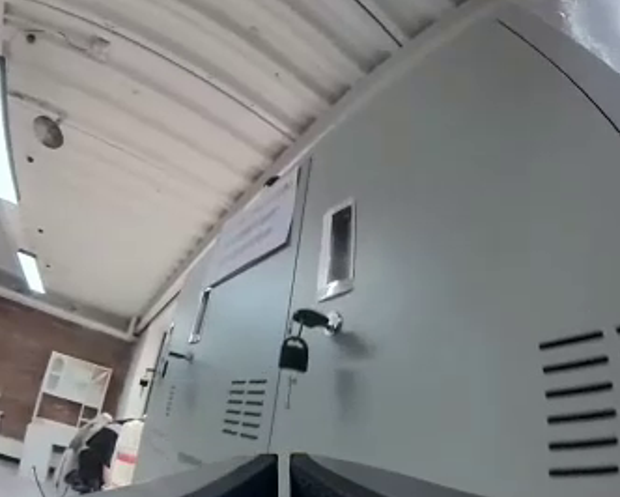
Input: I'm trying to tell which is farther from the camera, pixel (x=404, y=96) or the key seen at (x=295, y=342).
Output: pixel (x=404, y=96)
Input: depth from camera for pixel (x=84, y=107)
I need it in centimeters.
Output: 138.1 centimeters
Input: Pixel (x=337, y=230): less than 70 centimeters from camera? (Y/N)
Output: Y
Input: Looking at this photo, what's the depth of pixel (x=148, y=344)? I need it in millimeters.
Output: 3456 millimeters
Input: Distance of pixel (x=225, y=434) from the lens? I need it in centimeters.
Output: 25.3 centimeters
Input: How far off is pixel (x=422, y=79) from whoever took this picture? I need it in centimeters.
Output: 29.8 centimeters
